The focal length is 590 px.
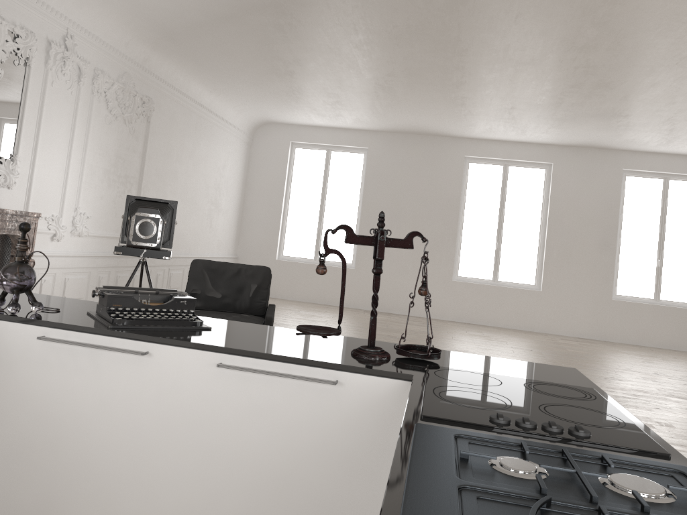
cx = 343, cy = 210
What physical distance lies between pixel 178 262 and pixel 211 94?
9.91 feet

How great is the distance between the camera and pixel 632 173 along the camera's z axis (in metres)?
12.0

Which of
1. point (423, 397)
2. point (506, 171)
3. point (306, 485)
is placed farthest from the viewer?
point (506, 171)

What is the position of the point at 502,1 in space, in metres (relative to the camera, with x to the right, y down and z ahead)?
(1.56, -2.05, 5.82)

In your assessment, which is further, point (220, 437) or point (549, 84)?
point (549, 84)

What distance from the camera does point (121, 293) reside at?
7.03ft

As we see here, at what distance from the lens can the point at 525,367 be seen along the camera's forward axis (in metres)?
2.08

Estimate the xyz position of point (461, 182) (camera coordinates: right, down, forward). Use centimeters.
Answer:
(248, -59, 1241)

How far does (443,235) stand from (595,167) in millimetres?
3335

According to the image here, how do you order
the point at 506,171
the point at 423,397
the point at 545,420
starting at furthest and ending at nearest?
the point at 506,171, the point at 423,397, the point at 545,420

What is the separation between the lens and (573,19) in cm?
607

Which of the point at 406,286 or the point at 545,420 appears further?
the point at 406,286

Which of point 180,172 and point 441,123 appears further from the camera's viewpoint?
point 441,123

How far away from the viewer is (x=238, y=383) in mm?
1818

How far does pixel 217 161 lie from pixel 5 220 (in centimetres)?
613

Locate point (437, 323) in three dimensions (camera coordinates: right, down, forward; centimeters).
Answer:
(180, 218, 1140)

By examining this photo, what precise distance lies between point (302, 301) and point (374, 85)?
5.40m

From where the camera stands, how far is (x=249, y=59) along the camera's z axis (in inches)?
341

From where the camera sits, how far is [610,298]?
11.7m

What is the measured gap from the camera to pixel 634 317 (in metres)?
11.6

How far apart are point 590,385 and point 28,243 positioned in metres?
5.49

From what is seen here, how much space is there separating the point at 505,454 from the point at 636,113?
369 inches

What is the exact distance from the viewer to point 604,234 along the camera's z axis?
467 inches
